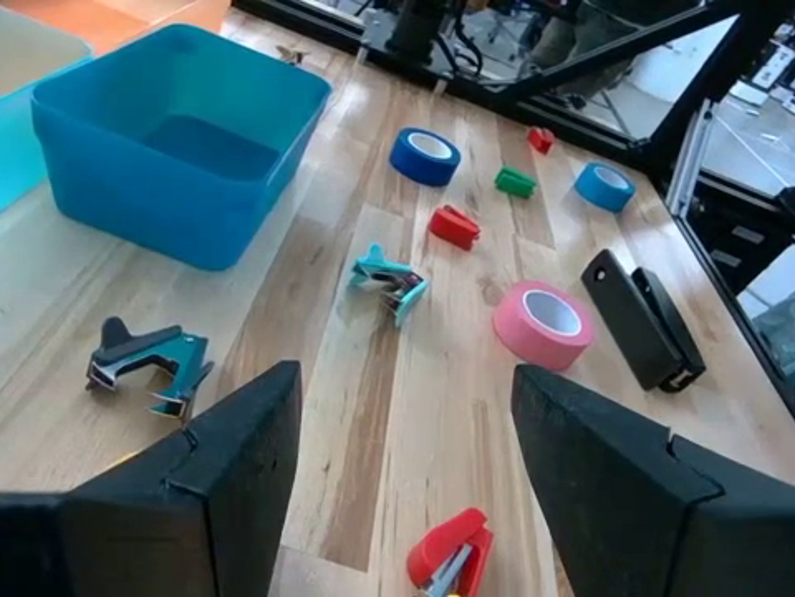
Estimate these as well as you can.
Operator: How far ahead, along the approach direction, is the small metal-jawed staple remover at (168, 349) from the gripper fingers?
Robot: 0.125m
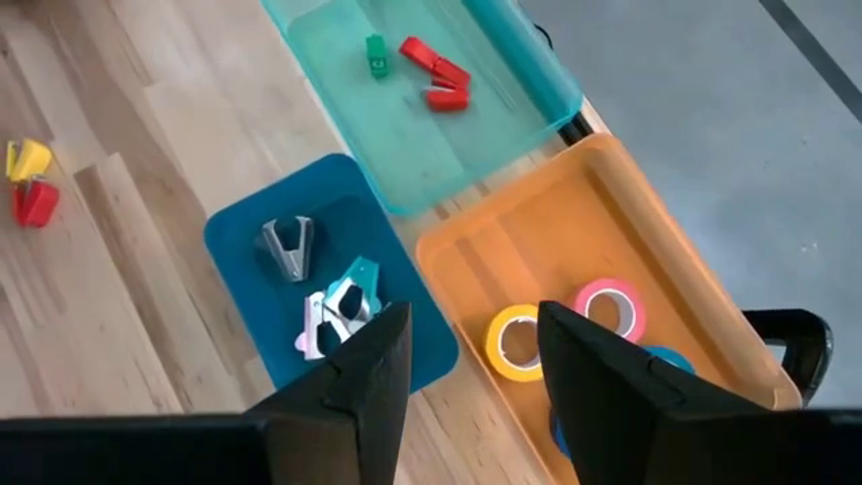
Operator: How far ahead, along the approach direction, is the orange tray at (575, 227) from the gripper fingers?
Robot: 0.280m
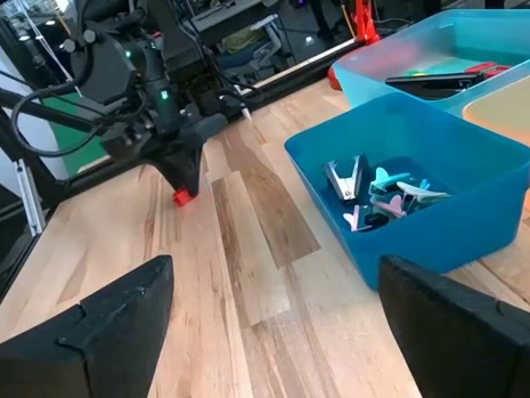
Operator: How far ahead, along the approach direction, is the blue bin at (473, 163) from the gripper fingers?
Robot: 0.178m
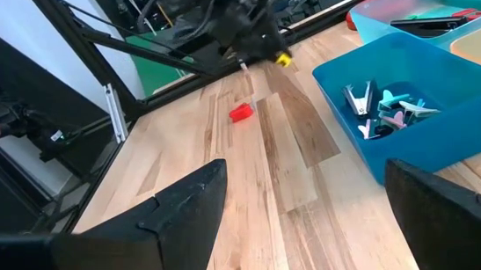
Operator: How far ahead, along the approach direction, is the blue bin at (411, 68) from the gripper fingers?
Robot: 0.270m
